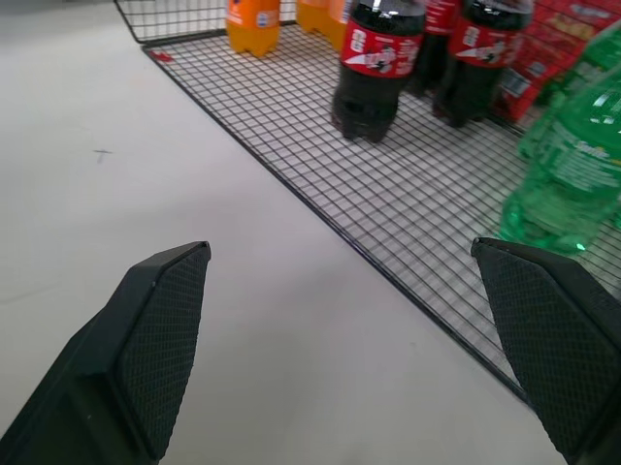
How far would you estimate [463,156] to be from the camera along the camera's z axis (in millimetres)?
359

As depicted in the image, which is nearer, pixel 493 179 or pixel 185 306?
pixel 185 306

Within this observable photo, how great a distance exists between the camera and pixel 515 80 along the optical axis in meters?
0.392

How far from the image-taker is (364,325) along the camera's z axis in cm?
21.3

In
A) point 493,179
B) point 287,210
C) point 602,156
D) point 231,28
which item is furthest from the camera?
point 231,28

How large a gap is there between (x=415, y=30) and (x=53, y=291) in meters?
0.294

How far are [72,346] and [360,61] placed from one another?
290mm

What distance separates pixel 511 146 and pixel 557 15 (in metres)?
0.166

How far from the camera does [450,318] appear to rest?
0.225 meters

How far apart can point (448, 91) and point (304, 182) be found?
179 millimetres

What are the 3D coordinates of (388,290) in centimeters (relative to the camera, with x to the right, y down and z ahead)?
(5.0, 3.7, 23.3)

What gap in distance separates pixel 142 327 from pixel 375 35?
11.10 inches

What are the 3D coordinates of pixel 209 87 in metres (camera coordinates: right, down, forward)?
(-0.096, -0.139, 0.373)

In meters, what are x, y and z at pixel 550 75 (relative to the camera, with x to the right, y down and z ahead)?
(0.256, -0.163, 0.399)

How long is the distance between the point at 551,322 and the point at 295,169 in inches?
9.93

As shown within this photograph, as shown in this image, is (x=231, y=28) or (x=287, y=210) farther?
(x=231, y=28)

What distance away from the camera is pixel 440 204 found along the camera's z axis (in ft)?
0.991

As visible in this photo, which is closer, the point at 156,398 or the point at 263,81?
the point at 156,398

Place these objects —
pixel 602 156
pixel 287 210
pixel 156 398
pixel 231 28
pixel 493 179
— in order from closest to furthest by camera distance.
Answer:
1. pixel 156 398
2. pixel 602 156
3. pixel 287 210
4. pixel 493 179
5. pixel 231 28

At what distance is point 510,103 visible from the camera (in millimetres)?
400

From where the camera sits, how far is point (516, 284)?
0.083 m

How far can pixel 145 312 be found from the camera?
0.213 ft

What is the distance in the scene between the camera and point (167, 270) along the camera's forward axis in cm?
7.6
